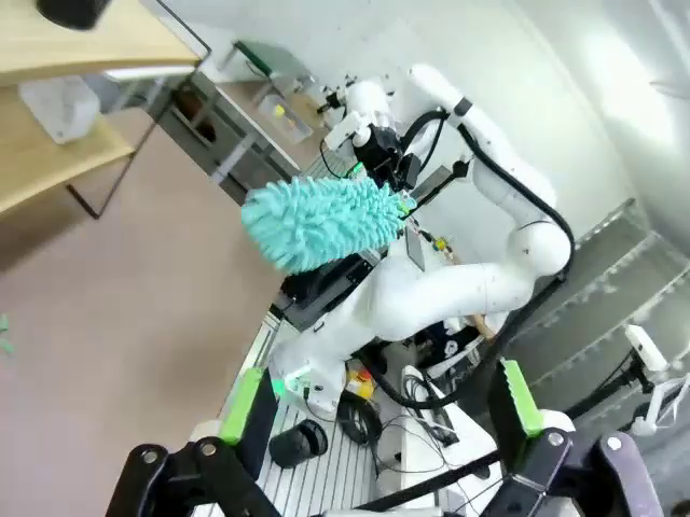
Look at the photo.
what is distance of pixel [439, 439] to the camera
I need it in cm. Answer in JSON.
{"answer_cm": 104.1}
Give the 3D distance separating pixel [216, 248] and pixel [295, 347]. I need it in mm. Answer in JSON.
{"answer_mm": 293}
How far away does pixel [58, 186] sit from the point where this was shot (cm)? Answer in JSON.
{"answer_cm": 38.1}
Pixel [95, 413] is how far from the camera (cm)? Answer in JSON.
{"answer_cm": 40.3}
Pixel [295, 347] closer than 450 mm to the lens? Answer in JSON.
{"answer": false}
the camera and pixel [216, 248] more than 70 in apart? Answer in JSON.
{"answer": false}
